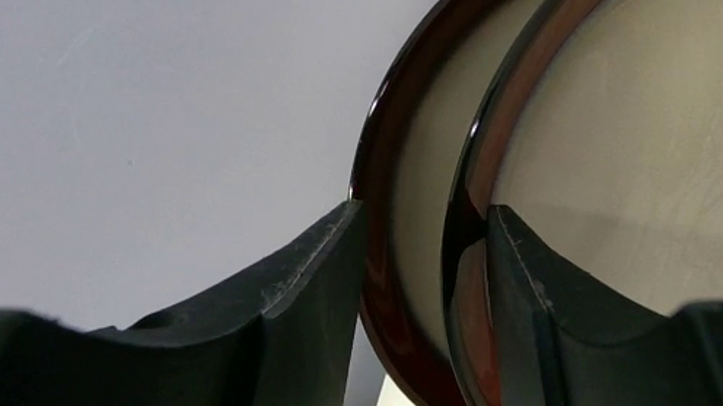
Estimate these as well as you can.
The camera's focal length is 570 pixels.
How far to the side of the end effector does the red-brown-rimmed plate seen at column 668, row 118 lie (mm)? 75 millimeters right
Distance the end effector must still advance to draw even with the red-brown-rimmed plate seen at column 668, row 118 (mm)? 41 millimeters
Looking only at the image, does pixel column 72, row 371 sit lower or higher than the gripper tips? lower
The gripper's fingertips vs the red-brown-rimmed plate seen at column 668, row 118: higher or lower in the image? lower
